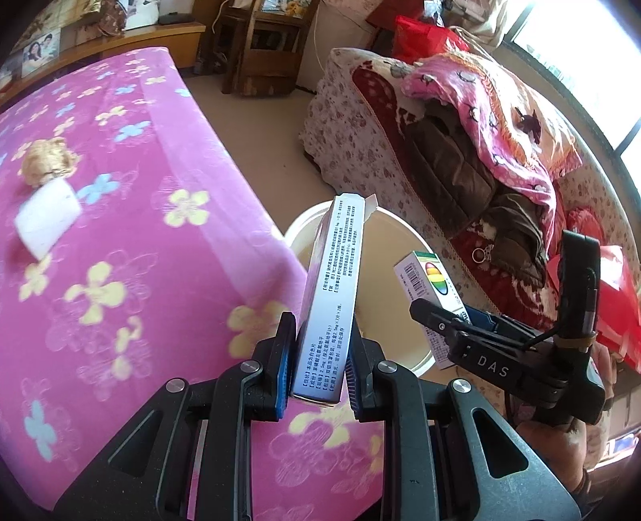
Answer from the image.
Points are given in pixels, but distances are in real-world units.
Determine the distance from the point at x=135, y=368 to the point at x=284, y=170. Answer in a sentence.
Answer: The real-world distance between the point at x=135, y=368 and the point at x=284, y=170 is approximately 87.9 centimeters.
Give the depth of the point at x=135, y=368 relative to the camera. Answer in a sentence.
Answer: The point at x=135, y=368 sits 10.4 centimeters from the camera.
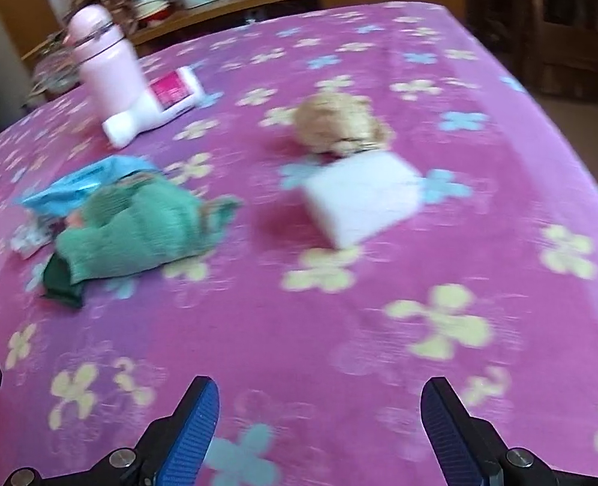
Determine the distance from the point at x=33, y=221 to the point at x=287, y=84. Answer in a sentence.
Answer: The real-world distance between the point at x=33, y=221 and the point at x=287, y=84 is approximately 29.1 centimeters.
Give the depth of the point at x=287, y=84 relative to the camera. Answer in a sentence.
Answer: The point at x=287, y=84 sits 38.1 centimeters from the camera.
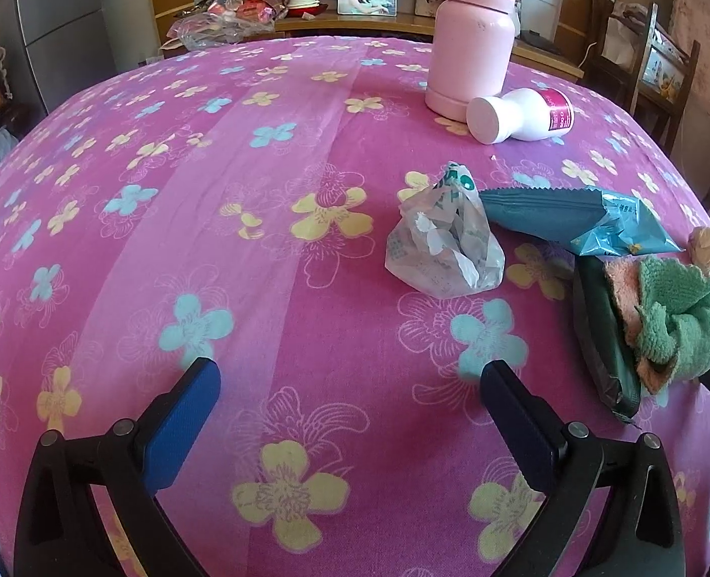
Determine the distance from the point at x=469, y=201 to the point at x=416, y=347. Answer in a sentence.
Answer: The real-world distance between the point at x=469, y=201 and the point at x=416, y=347 is approximately 6.3 centimeters.
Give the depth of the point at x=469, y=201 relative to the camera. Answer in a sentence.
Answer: The point at x=469, y=201 sits 11.8 centimeters from the camera.
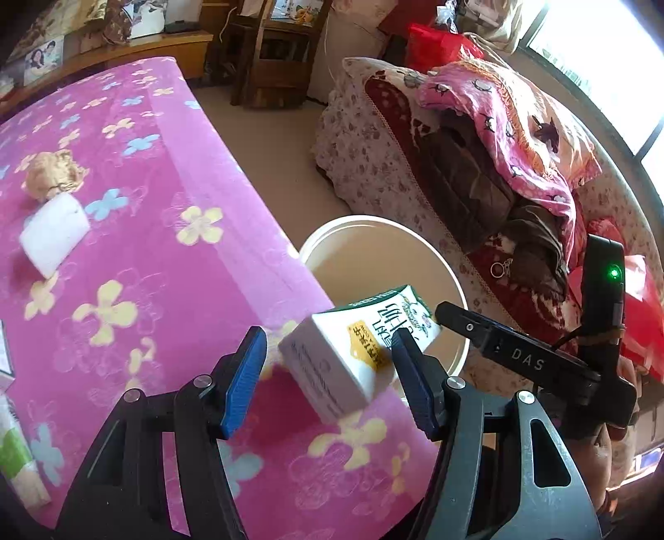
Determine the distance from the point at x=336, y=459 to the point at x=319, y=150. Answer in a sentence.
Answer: The real-world distance between the point at x=336, y=459 and the point at x=319, y=150 is approximately 96.2 centimeters.
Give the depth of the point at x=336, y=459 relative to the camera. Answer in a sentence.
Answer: The point at x=336, y=459 sits 12.1 centimeters from the camera.
